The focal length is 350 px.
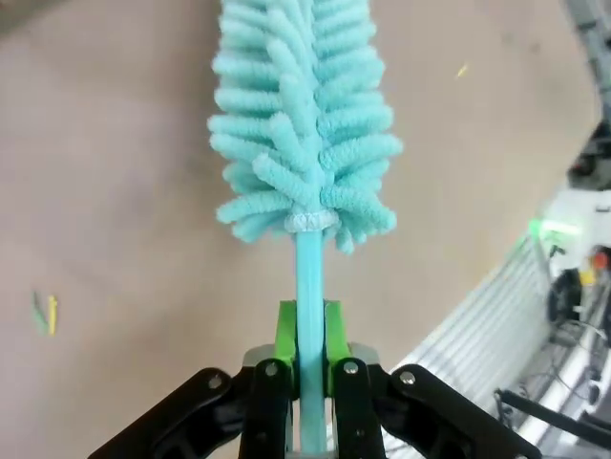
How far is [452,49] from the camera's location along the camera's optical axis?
0.334 meters

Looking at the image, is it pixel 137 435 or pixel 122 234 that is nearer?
pixel 137 435

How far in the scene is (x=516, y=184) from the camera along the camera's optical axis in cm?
39.1

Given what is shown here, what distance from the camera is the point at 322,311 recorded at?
0.123m

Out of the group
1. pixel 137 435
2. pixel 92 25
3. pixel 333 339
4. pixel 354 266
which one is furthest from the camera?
pixel 354 266

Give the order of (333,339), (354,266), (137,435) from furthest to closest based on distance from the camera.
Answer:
(354,266)
(333,339)
(137,435)

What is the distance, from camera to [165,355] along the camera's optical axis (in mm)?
243

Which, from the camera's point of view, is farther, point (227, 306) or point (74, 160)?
point (227, 306)

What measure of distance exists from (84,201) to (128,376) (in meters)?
0.137

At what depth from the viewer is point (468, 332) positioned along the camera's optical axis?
0.579 meters

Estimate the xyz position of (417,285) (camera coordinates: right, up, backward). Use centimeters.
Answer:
(11.3, -5.1, -33.3)

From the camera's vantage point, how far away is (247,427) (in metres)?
0.079

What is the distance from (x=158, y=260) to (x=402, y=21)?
0.327 meters

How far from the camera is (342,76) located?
11.9 cm

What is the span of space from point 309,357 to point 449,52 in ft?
1.205

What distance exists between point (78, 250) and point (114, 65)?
139mm

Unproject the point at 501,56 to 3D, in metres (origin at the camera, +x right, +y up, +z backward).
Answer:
(0.266, 0.240, -0.372)

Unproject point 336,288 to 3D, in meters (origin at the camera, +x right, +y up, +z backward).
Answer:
(0.027, -0.046, -0.296)

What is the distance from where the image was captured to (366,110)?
4.69 inches

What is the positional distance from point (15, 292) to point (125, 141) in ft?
0.471

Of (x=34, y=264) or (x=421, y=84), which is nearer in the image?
(x=34, y=264)

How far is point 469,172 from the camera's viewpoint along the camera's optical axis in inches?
13.85

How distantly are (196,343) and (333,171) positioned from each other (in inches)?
7.66
